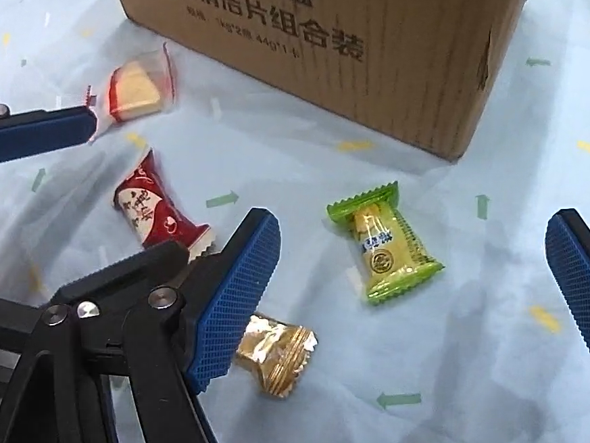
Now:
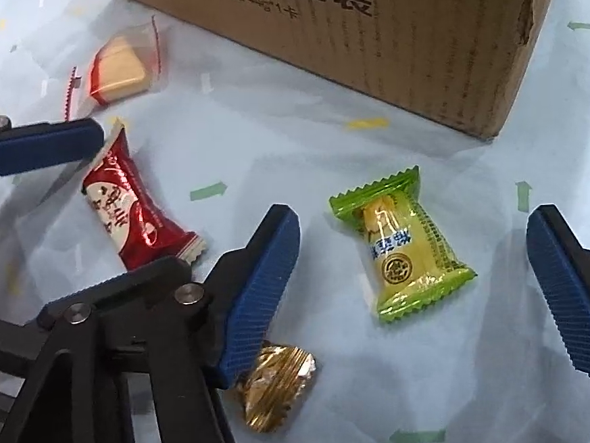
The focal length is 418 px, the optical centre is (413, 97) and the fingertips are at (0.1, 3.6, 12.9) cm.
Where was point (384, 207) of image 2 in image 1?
[371, 213]
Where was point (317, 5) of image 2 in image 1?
[318, 50]
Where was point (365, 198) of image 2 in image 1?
[355, 206]
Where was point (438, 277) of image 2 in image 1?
[413, 269]
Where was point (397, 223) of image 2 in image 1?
[381, 225]
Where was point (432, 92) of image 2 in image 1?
[408, 123]
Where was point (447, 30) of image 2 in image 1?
[422, 77]
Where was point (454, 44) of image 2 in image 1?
[427, 89]
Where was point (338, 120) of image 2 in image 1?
[331, 143]
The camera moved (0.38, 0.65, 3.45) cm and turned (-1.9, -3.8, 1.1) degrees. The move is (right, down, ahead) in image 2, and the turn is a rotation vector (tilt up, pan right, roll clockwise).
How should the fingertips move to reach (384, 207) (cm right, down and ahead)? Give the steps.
Match in image 1: (371, 213)
Lens distortion: small
With the camera's turn undone = (371, 213) rotated by (1.9, 3.8, -1.1) degrees = (401, 198)
Disparity in x = 401 − 384 = 17 px
Pixels from centre = 401 − 413 = -12 px
Depth = (focal length × move right − pixels from centre × move ahead) / disparity = (418 × 0.38 − (-12) × 3.45) / 17 = (158.84 − (-41.4)) / 17 = 200.24 / 17 = 11.8 cm
Right of the camera = (x − centre x) × depth / focal length = (384 − 413) × 11.8 / 418 = -0.8 cm
Down from the camera = (y − centre y) × depth / focal length = (207 − 97) × 11.8 / 418 = 3.1 cm
From the fingertips = (right, down, depth) − fingertips = (-0.8, 3.1, 11.8) − (0.1, 3.6, 12.9) = (-0.9, -0.5, -1.1) cm
Would closing now pinch that exact spot? yes
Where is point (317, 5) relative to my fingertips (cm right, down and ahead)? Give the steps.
Match in image 1: (318, 50)
Lens distortion: too large to triangulate
Estimated depth ≈ 13.3 cm
Right of the camera ≈ -3.2 cm
Down from the camera ≈ -3.0 cm
From the fingertips = (right, down, depth) − fingertips = (-3.2, -3.0, 13.3) − (0.1, 3.6, 12.9) = (-3.3, -6.6, 0.4) cm
Would closing now pinch that exact spot? no
